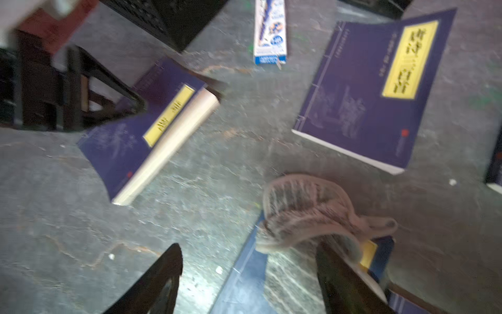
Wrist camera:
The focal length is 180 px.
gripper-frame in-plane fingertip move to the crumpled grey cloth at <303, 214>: Right: 0.053 m, then down: 0.036 m
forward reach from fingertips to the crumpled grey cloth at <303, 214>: 0.066 m
